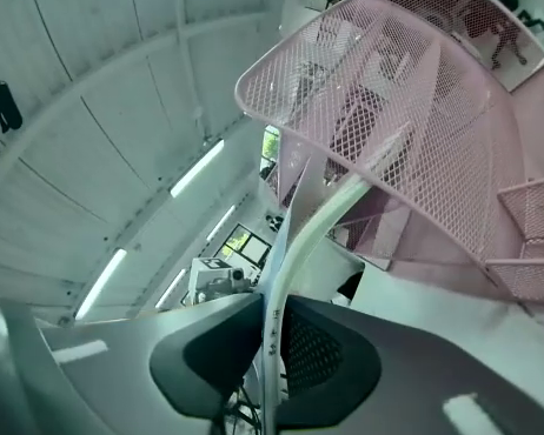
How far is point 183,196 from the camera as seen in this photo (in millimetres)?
3163

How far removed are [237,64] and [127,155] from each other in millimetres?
2081

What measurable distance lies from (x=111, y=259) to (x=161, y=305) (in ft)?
9.307

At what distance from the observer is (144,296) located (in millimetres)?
3465

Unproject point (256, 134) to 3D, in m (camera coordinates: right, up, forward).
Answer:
(-0.403, 2.092, 4.205)

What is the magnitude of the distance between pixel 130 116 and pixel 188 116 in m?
0.881

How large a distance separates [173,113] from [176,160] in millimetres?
755

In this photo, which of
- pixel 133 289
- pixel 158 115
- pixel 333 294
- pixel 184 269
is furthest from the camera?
pixel 184 269

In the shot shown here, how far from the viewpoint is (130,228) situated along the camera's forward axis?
2.242 metres

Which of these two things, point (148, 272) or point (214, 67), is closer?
point (214, 67)

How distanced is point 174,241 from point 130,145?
259.9 cm

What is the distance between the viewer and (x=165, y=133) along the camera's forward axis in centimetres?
197.9

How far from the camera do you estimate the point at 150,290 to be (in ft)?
11.601

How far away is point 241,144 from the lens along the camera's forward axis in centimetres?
389.9

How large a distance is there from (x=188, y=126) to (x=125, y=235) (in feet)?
6.136

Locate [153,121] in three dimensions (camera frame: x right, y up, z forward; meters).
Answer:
(-1.405, 1.123, 1.711)

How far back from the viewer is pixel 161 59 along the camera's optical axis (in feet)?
4.153

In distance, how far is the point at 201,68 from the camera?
5.781ft

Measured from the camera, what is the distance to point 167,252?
3.689 metres

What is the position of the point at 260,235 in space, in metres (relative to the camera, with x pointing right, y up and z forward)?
(-0.309, -0.507, 4.903)

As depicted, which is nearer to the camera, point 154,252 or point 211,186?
point 154,252

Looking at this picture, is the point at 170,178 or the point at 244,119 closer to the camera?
the point at 170,178

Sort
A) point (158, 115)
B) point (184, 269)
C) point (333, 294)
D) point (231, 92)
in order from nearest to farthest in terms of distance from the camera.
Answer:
1. point (333, 294)
2. point (158, 115)
3. point (231, 92)
4. point (184, 269)
